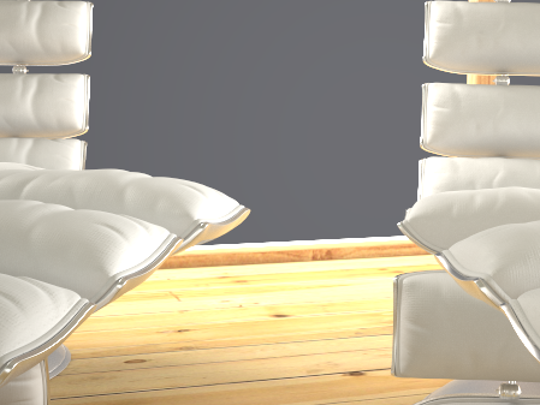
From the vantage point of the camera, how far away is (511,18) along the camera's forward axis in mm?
1838

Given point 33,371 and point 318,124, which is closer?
point 33,371

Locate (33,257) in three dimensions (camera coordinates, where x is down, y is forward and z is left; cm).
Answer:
(5, 97, 20)

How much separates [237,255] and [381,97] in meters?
0.59

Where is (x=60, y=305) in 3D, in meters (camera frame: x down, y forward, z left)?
(0.08, 0.87, 0.16)

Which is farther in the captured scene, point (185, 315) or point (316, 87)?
point (316, 87)

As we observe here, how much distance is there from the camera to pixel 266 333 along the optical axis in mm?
2207

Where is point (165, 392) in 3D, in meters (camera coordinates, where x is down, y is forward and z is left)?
(0.31, 1.84, 0.17)

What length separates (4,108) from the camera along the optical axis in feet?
7.04

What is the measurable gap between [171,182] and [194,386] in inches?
31.4

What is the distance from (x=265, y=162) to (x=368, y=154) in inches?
11.7

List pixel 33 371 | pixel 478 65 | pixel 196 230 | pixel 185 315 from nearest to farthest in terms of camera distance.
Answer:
pixel 196 230, pixel 33 371, pixel 478 65, pixel 185 315

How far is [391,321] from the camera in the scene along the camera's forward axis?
7.52ft

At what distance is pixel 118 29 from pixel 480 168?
130 cm

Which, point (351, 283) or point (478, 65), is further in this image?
point (351, 283)

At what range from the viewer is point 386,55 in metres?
2.95

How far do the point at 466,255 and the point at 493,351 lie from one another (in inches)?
15.8

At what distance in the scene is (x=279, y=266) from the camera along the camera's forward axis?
9.46 ft

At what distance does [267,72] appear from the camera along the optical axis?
2.88 meters

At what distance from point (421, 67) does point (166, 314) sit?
1082mm

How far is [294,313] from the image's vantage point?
2.37 metres

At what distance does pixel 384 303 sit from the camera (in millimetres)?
2454

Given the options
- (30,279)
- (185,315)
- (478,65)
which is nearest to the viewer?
(30,279)
